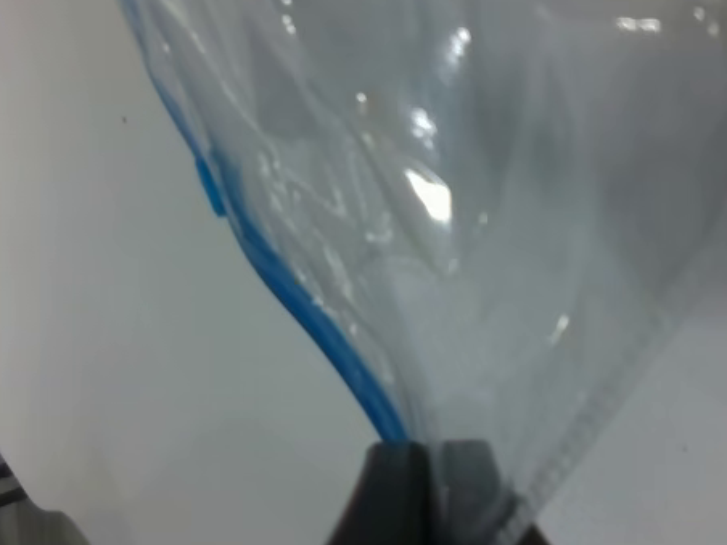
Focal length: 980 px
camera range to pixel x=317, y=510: 25.8 centimetres
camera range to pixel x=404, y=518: 9.6 centimetres
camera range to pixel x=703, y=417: 15.4 centimetres
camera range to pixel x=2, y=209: 39.6 centimetres
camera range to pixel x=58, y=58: 32.0 centimetres
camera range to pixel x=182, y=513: 32.5 centimetres
